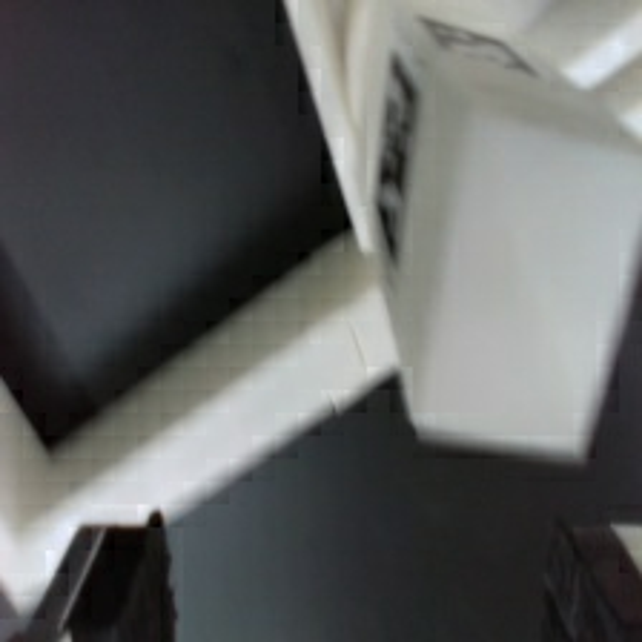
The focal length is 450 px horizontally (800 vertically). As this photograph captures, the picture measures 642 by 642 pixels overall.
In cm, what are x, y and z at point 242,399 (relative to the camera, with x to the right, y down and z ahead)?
(-3.2, 1.8, 17.3)

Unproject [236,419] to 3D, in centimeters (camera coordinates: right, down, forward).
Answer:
(-3.5, 2.3, 17.6)

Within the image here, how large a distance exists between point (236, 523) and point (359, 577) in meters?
0.070

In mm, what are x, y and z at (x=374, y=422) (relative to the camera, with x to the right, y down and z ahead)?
(23, 29, 214)

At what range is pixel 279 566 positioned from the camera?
251 millimetres

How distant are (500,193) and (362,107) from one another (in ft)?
0.242

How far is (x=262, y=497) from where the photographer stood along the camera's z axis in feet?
0.768

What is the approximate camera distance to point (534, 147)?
60 mm

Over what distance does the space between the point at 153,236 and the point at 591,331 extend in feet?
0.535

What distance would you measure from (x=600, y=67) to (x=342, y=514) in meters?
0.160

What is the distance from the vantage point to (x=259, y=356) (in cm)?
17.3

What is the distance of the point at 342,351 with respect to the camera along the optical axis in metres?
0.164

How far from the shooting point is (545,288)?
0.219 ft

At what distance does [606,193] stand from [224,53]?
0.428 ft

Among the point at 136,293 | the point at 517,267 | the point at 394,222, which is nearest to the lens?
the point at 517,267

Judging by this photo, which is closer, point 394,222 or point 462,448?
point 394,222

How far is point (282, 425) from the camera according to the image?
17.7 cm

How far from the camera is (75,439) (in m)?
0.220

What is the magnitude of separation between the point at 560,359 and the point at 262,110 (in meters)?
0.123

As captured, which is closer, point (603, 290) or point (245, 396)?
point (603, 290)

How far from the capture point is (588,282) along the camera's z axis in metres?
0.066

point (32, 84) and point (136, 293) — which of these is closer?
point (32, 84)

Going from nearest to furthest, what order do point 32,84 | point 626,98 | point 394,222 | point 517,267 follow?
point 517,267 → point 394,222 → point 626,98 → point 32,84
